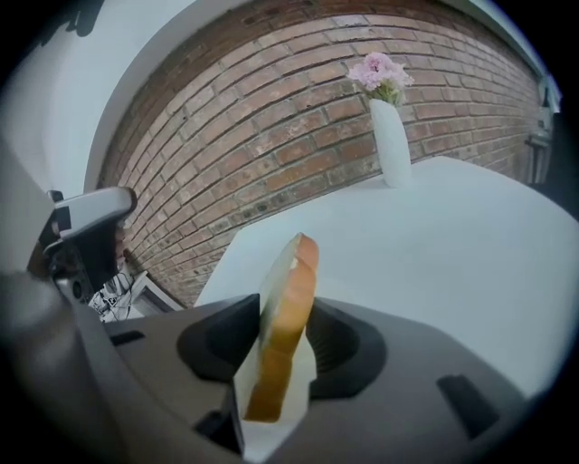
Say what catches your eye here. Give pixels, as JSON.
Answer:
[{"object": "slice", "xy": [285, 317]}]

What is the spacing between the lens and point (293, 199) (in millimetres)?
432

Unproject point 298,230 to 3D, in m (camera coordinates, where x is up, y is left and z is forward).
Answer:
(0.001, -0.025, 0.312)

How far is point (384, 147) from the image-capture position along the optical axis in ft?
0.76

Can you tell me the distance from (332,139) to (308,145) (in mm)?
71

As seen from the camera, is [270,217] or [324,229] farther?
[270,217]

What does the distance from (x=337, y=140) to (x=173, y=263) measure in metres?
0.98

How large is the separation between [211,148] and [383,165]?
48.0 centimetres

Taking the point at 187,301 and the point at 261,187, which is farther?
the point at 187,301

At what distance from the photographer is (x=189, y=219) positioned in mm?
493

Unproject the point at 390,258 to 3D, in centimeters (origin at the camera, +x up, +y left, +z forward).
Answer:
(-3.7, -13.8, 15.6)

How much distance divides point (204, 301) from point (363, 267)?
295 mm

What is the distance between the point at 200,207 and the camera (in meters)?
0.46

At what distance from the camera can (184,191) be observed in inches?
16.92

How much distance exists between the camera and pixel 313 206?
1.245 ft

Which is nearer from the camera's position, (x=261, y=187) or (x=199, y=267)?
(x=261, y=187)

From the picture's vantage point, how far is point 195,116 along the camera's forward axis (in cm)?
29.7

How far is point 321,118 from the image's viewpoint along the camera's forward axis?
30.0cm
